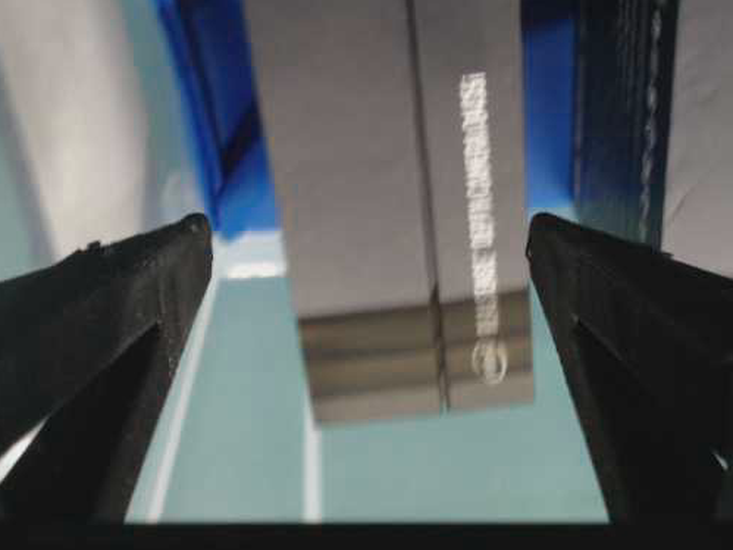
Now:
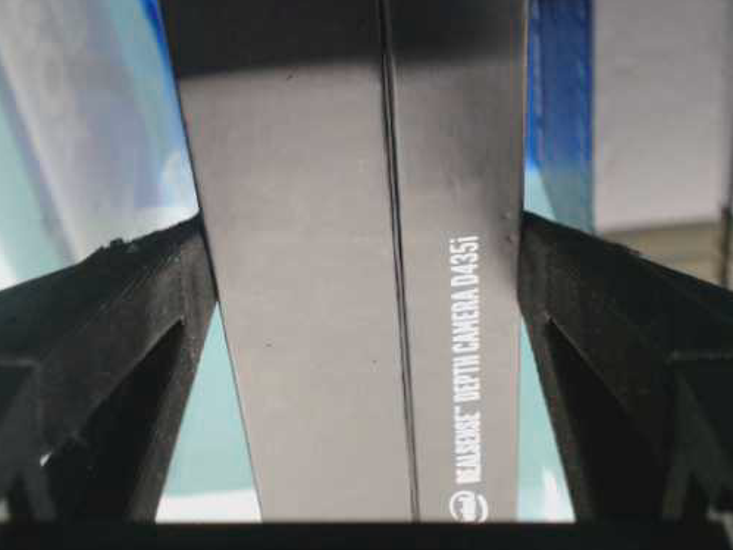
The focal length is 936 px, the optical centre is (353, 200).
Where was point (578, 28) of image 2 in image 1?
[650, 52]
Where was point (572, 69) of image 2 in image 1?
[637, 99]
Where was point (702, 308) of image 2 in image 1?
on the gripper
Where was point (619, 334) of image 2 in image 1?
on the gripper
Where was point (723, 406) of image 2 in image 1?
on the gripper
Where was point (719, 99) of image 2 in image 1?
out of view
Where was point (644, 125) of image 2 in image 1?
[724, 163]
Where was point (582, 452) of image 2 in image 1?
on the gripper
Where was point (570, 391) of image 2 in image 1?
on the gripper
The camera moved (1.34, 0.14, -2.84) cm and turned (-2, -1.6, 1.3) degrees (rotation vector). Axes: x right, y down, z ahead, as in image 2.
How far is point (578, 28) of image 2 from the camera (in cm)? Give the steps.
Match in image 1: (650, 52)
Lens distortion: small
Without the rotation = (650, 52) rotated by (2, 1.6, -1.3) degrees = (677, 10)
Parallax in x = 677 − 578 = 99 px
Pixels from centre = 677 − 353 = 324 px
Depth = (focal length × move right − pixels from centre × move ahead) ÷ parallax = (936 × 1.34 − 324 × (-2.84)) ÷ 99 = (1254.24 − (-920.16)) ÷ 99 = 2174.4 ÷ 99 = 22.0 cm
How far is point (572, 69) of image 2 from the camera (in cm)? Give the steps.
Match in image 1: (637, 99)
Lens distortion: small
Without the rotation = (637, 99) rotated by (2, 1.6, -1.3) degrees = (664, 58)
Parallax in x = 664 − 572 = 92 px
Pixels from centre = 664 − 353 = 311 px
Depth = (focal length × move right − pixels from centre × move ahead) ÷ parallax = (936 × 1.34 − 311 × (-2.84)) ÷ 92 = (1254.24 − (-883.24)) ÷ 92 = 2137.48 ÷ 92 = 23.2 cm
